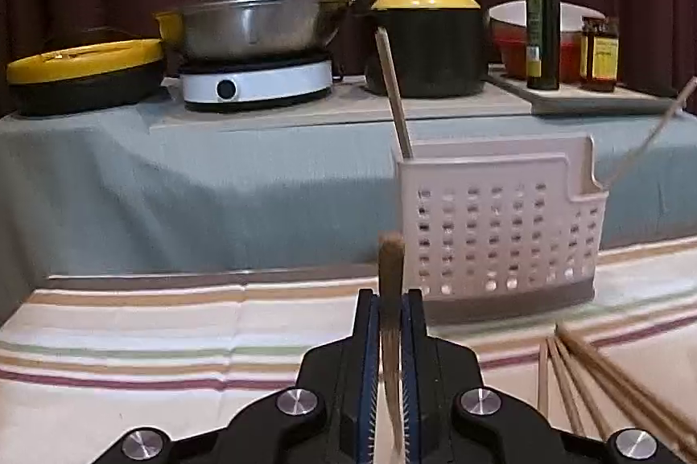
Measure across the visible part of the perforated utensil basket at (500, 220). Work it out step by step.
Actual size ≈ 15.7 cm
Edge pixels: (500, 139), (507, 315)
Size in pixels = √((507 − 500)² + (315 − 139)²) = 176 px
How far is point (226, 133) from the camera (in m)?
0.65
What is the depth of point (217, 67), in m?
0.68
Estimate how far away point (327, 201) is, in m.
0.62
